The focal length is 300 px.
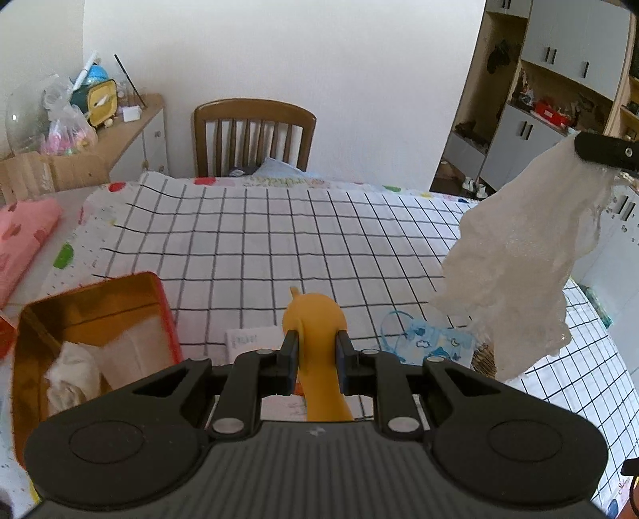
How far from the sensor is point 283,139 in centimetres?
107.0

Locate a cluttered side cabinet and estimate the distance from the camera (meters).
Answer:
[120,132], 0.648 meters

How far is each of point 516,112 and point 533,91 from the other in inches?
14.09

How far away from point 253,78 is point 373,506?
3.966ft

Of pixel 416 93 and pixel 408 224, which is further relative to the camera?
pixel 416 93

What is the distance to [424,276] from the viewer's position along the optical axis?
17.10 inches

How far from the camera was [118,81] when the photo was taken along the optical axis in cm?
72.1

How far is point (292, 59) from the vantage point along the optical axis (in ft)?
3.05

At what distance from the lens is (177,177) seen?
3.774ft

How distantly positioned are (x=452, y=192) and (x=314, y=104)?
182.7 centimetres

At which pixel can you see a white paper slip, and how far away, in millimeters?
(252,339), 290 millimeters

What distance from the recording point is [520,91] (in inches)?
72.04

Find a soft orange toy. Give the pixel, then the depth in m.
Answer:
[316, 319], 0.150 m

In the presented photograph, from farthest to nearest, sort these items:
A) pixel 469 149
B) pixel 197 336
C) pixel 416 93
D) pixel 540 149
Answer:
pixel 469 149 > pixel 540 149 > pixel 416 93 > pixel 197 336

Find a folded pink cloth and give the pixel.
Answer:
(24,236)

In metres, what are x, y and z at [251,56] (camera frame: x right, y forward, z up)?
(-0.243, 0.888, 0.772)

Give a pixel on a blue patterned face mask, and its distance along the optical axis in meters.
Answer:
(435,339), 0.319 meters

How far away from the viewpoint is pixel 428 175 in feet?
4.74

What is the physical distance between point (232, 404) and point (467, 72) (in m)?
1.54

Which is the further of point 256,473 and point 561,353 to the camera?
point 561,353

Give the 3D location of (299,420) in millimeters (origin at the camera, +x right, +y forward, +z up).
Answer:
(-15, 228, -130)

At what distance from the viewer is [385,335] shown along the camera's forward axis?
34.5 cm

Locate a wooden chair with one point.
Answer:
[256, 136]
